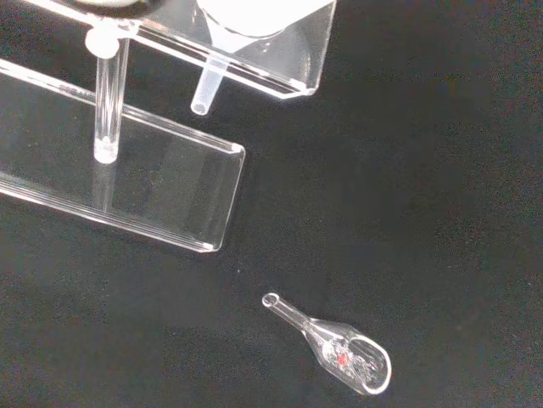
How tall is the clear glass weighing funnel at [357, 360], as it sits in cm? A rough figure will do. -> 2
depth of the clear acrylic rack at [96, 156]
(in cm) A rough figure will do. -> 38
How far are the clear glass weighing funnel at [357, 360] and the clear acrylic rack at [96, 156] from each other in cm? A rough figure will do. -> 24
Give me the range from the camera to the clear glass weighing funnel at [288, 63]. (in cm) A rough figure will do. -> 24
